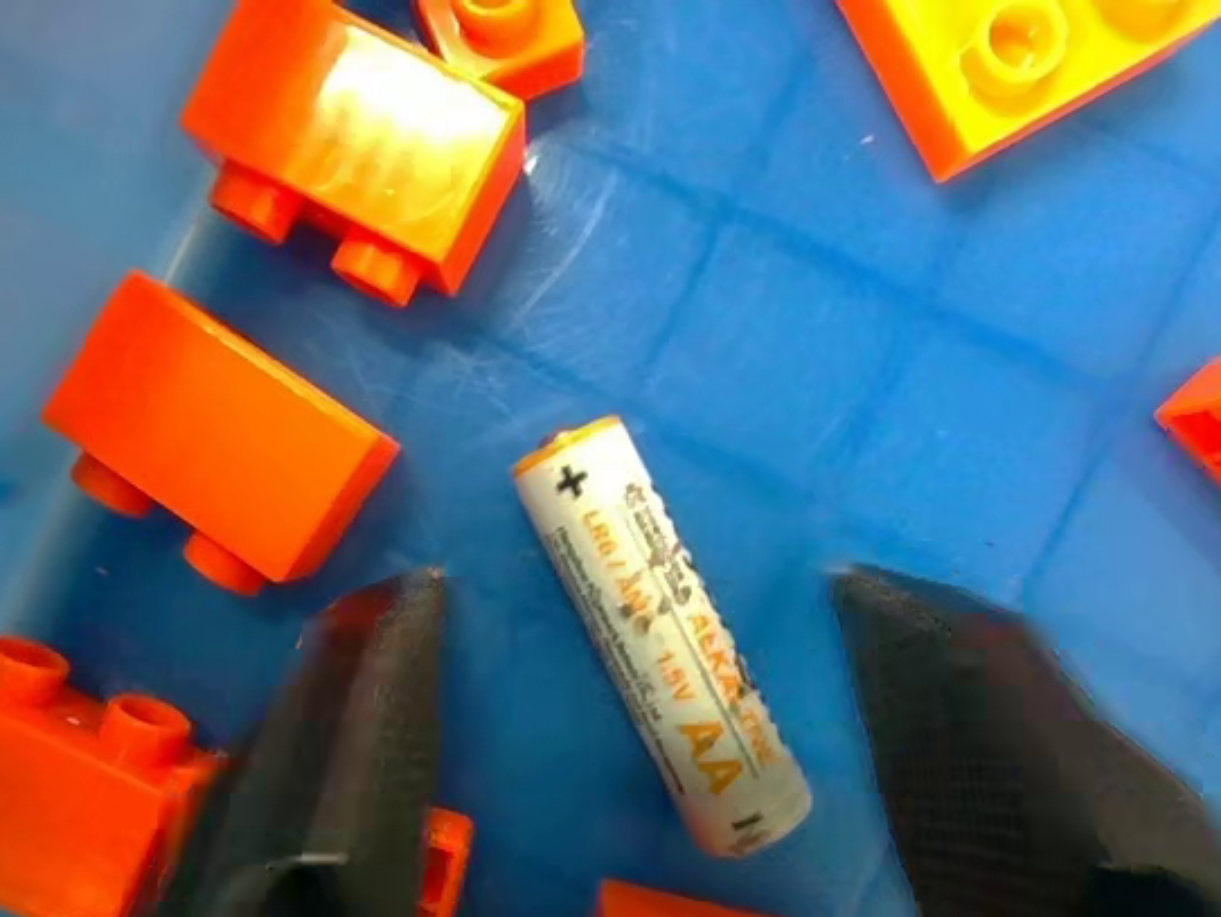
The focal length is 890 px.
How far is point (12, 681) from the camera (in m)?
0.093
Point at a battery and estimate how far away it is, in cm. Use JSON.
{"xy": [661, 636], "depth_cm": 10.1}
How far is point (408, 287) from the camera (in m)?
0.102
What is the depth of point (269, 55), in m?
0.090
